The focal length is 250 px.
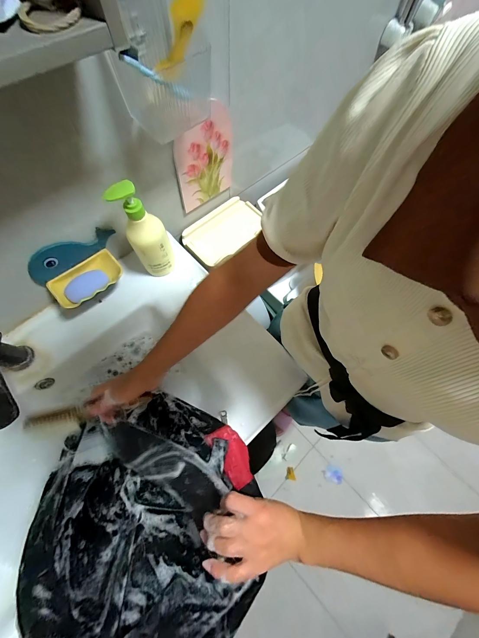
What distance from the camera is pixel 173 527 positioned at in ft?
1.232

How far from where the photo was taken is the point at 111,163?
0.402m

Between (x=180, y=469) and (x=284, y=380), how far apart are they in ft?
0.778

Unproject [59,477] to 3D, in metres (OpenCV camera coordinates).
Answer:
(-0.301, 0.266, 0.411)

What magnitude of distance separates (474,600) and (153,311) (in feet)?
1.957

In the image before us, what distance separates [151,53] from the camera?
0.339 metres

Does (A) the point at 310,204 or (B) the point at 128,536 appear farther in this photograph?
(B) the point at 128,536

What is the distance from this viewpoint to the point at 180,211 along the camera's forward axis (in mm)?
597

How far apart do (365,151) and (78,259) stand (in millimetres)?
497

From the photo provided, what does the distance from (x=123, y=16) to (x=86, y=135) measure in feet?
0.439

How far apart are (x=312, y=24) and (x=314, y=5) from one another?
1.24 inches

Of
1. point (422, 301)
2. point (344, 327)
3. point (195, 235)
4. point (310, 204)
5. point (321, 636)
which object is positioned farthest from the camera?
point (321, 636)

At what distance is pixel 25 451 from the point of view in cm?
46.8

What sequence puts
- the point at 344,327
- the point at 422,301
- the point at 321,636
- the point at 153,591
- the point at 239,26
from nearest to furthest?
the point at 422,301
the point at 344,327
the point at 153,591
the point at 239,26
the point at 321,636

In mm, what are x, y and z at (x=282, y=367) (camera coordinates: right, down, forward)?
(87, 99, 501)

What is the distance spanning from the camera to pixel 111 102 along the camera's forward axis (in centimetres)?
29.3

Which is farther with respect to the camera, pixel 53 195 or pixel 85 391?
pixel 85 391

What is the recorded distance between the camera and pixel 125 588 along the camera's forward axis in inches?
13.78

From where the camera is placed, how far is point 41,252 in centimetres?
41.9

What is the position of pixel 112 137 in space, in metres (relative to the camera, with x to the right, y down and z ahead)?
(-0.183, -0.261, 0.354)

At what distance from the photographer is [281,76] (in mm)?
614

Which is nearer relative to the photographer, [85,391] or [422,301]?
[422,301]

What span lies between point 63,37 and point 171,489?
1.715 ft
